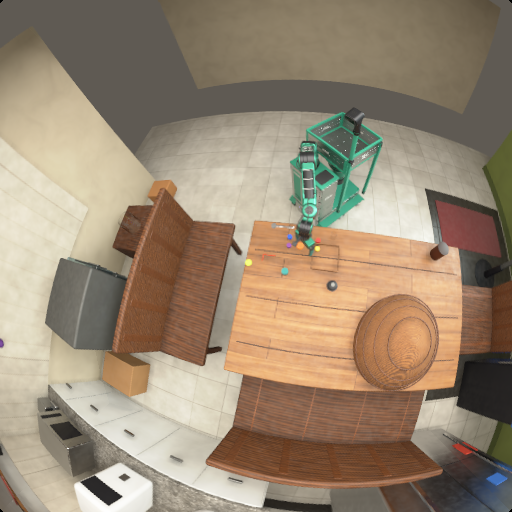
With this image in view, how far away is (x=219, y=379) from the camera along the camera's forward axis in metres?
1.940

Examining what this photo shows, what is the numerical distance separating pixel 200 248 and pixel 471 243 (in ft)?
10.747

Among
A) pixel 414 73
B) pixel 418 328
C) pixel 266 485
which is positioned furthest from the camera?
pixel 414 73

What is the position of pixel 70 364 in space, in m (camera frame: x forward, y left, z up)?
(1.685, 2.218, -1.297)

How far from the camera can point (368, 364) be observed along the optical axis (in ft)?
3.360

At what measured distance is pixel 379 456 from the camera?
0.850m

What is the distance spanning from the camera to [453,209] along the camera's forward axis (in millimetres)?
2003

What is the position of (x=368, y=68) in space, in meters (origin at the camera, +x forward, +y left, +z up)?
(2.746, -2.238, 3.731)

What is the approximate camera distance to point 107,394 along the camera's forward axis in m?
1.845

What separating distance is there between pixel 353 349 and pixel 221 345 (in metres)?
1.367

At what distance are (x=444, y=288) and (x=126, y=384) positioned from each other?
301.9cm

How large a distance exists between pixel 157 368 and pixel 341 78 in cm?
586.0

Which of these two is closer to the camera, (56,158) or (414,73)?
(56,158)

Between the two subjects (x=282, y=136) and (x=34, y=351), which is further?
(x=282, y=136)

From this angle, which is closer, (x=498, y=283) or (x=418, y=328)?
(x=418, y=328)

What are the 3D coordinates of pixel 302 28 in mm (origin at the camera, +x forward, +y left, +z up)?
(2316, -848, 4147)

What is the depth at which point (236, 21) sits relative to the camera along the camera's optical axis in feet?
7.633

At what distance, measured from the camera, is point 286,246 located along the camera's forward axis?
1438 mm

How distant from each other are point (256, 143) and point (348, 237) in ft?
7.421

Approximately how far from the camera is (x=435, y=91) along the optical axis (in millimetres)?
2492

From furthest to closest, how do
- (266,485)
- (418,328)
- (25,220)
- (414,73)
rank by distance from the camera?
(414,73)
(25,220)
(266,485)
(418,328)

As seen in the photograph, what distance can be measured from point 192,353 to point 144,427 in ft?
3.745

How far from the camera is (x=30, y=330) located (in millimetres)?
1212
